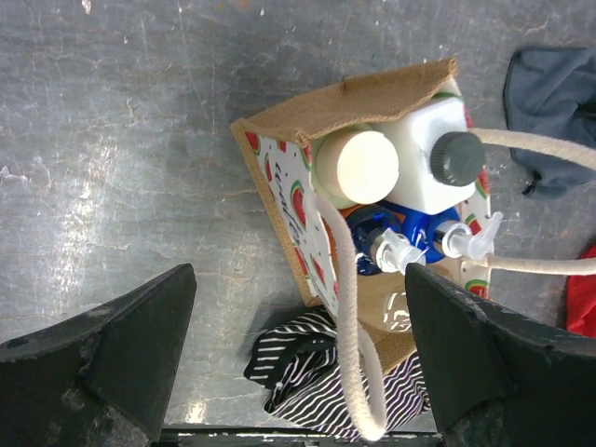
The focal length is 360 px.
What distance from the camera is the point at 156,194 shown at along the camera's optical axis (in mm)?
338

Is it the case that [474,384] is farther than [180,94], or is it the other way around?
[180,94]

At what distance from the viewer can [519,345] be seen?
0.07 metres

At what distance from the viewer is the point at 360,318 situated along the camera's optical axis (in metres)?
0.29

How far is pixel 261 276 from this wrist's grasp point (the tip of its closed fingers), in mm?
255

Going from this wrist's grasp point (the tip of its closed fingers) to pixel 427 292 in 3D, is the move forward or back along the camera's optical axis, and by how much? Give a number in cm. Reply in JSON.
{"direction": "back", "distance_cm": 2.8}

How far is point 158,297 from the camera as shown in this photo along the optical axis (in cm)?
11.2

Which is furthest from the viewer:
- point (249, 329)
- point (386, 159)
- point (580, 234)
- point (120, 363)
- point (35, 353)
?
point (580, 234)

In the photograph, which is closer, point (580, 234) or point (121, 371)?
point (121, 371)

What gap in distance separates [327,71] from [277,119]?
8.4cm

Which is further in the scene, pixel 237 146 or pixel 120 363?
pixel 237 146

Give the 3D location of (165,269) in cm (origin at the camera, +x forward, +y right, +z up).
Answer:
(35.7, -13.6, -4.6)

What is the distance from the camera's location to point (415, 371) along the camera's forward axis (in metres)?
0.47

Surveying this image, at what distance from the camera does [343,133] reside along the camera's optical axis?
23.5 centimetres

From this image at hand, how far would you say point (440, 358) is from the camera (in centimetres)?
11.1

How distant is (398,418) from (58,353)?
1.661ft

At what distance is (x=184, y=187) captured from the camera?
0.35m

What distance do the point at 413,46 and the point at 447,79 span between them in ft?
0.61

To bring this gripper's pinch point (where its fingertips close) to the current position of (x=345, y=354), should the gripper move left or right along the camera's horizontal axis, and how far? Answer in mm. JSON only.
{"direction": "right", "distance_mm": 21}

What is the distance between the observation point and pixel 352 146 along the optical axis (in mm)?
227

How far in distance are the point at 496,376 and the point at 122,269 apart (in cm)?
34.0

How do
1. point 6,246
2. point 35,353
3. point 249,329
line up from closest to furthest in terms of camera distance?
point 35,353
point 6,246
point 249,329

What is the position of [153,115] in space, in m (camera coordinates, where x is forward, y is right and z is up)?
(0.321, -0.134, 0.095)

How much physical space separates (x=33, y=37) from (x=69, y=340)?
308 mm

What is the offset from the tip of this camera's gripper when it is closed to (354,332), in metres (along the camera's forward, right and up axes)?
(0.021, 0.026, -0.032)

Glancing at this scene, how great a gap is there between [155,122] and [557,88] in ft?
1.65

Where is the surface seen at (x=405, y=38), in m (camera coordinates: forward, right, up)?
(0.392, 0.111, 0.200)
